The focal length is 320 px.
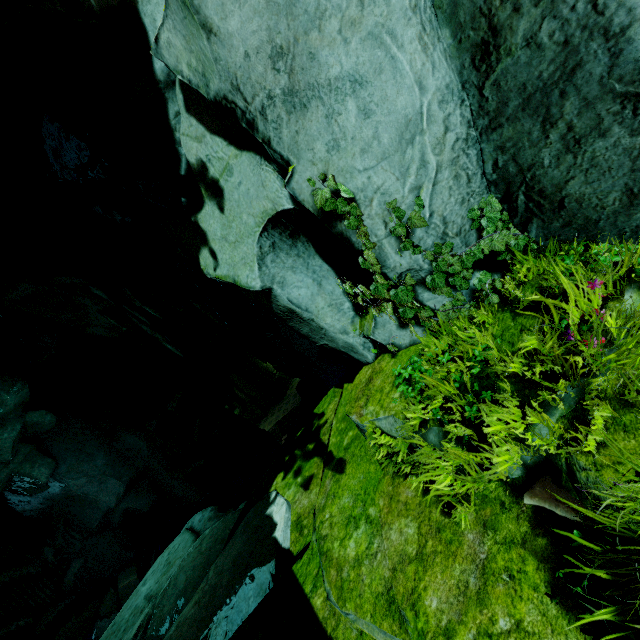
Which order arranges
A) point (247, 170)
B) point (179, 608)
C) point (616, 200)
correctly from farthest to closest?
point (179, 608) → point (247, 170) → point (616, 200)

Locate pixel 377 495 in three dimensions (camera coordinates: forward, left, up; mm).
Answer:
(3787, -680, -2077)

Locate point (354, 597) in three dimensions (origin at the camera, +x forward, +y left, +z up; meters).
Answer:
(3.34, -0.36, -2.89)

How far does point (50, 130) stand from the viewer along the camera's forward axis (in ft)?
14.7

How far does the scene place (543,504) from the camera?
240 cm

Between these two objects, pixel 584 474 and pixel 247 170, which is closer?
pixel 584 474

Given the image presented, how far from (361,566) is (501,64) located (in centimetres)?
479

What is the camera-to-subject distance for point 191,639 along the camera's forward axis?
5.29 meters

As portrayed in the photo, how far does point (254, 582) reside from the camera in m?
5.11

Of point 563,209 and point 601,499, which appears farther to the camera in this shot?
point 563,209

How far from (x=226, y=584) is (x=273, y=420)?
26769 mm

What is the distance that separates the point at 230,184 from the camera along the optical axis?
384 centimetres

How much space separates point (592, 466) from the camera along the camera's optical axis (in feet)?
6.77

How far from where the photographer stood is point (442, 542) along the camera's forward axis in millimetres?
2711

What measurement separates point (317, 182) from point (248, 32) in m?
1.27

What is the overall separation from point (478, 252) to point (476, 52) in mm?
1578

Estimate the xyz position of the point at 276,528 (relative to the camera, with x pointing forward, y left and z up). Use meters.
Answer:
(5.63, 0.77, -3.67)

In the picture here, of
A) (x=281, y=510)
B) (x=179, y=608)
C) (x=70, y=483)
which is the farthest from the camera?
(x=70, y=483)

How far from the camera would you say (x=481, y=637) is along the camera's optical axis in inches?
80.3

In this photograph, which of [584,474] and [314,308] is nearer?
[584,474]

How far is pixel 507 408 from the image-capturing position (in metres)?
2.55

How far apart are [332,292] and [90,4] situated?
3.68m

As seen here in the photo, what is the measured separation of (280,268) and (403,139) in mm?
2092
